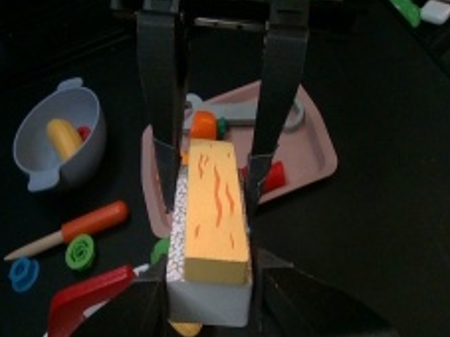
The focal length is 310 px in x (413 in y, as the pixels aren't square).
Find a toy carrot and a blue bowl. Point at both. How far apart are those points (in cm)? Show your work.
Toy carrot: at (72, 230), depth ≈ 38.3 cm
Blue bowl: at (30, 143), depth ≈ 44.7 cm
Gap across the image ≈ 12.8 cm
Depth gap = 44.7 - 38.3 = 6.4 cm
Total distance = √(gap across the image² + depth gap²) = √(12.8² + 6.4²) = 14.3 cm
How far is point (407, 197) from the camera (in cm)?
33.6
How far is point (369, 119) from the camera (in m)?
0.394
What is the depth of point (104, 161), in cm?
45.3
